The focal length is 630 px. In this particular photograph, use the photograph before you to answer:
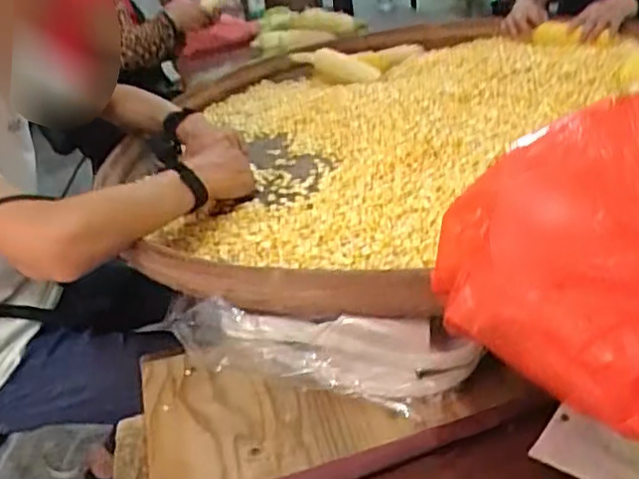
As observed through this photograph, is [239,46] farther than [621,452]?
Yes

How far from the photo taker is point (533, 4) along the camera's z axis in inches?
60.18

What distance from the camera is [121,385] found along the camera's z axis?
970 millimetres

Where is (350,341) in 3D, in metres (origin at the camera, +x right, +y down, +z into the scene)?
(0.029, 0.096, 0.597)

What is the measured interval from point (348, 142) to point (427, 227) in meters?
0.43

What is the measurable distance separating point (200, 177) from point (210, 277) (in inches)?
10.02

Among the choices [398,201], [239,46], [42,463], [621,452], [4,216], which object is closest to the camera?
[621,452]

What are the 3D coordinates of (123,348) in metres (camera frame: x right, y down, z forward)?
(-0.323, 0.180, 1.060)

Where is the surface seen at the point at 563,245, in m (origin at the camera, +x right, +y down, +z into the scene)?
(0.156, 0.004, 0.398)

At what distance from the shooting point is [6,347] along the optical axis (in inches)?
37.14

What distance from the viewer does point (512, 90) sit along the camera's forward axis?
115.5cm

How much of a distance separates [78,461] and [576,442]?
1352mm

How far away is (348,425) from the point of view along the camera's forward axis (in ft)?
1.92

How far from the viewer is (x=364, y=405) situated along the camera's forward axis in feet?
1.94

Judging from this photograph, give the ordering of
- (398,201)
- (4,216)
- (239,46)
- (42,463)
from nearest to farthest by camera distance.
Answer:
(4,216) < (398,201) < (42,463) < (239,46)

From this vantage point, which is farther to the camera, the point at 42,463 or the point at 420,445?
the point at 42,463

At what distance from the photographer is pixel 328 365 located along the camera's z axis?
0.60 meters

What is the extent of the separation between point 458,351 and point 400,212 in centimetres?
27.7

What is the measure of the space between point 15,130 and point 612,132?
1.26m

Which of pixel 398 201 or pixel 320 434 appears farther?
pixel 398 201

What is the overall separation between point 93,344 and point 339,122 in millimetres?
583

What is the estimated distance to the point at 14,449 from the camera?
1687mm

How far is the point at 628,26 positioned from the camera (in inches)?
55.22
